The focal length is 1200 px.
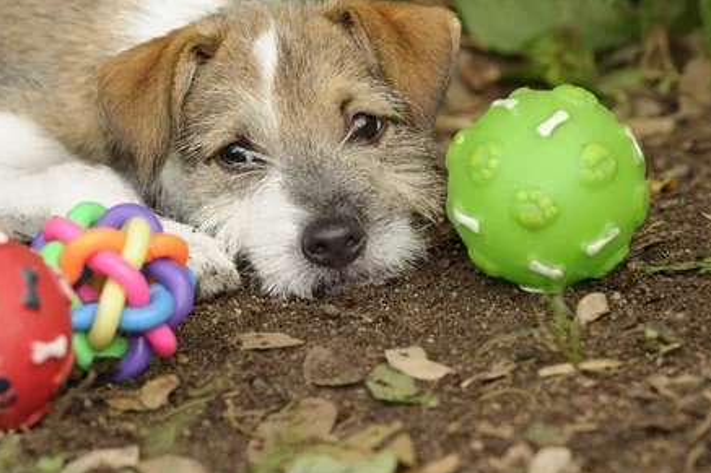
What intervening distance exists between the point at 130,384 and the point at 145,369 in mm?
96

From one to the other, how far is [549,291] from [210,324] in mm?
1199

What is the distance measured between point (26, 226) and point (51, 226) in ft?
3.46

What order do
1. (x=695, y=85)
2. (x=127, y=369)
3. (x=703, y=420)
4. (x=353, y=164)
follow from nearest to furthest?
(x=703, y=420)
(x=127, y=369)
(x=353, y=164)
(x=695, y=85)

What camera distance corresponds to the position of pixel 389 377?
371cm

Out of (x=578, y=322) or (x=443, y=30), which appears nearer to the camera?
(x=578, y=322)

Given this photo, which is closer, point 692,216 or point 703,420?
point 703,420

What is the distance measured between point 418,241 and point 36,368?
1673 mm

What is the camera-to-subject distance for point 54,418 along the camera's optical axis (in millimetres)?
3613

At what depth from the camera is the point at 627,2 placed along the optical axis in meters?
7.29

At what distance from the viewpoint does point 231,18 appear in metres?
4.93

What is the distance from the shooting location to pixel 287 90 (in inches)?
180

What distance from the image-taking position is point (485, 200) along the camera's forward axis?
3.97 meters

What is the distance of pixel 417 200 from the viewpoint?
473cm

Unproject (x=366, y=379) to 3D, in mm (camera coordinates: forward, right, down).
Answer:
(3741, 36, 444)

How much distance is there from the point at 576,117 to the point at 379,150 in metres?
0.98

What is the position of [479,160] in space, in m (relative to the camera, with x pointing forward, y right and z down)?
(4.00, 0.41, -0.26)

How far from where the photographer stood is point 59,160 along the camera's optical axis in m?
5.19

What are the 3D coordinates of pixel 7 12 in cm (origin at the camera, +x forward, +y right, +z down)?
(543, -155, -100)

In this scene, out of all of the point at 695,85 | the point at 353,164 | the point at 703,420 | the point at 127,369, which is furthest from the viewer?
the point at 695,85

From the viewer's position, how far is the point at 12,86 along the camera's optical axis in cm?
525

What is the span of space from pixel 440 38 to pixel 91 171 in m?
1.51

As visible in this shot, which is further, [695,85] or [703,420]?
[695,85]
